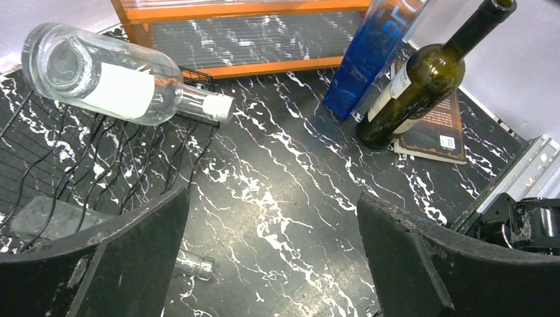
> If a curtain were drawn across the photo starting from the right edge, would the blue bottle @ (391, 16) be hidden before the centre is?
Yes
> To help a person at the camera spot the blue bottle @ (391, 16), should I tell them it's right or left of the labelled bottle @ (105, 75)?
Right
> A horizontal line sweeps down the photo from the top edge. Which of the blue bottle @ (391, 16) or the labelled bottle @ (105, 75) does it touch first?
The blue bottle
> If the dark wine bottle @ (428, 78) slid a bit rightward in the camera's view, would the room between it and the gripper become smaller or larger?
Larger
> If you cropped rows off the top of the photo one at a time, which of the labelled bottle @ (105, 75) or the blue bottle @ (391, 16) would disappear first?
The blue bottle
